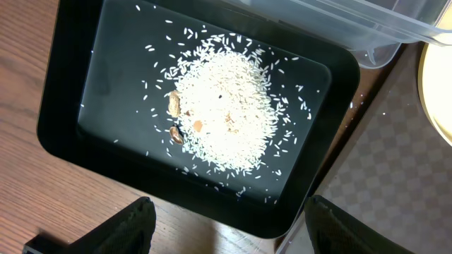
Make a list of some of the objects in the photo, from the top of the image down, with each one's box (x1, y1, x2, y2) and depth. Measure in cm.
- black tray: [37, 0, 359, 238]; 26.0 cm
- clear plastic container: [222, 0, 452, 68]; 15.1 cm
- white rice pile: [175, 44, 278, 172]; 24.3 cm
- pale yellow plate: [418, 44, 452, 145]; 21.1 cm
- gray checkered mat: [321, 56, 452, 254]; 23.7 cm
- brown nut shell: [170, 126, 184, 145]; 25.5 cm

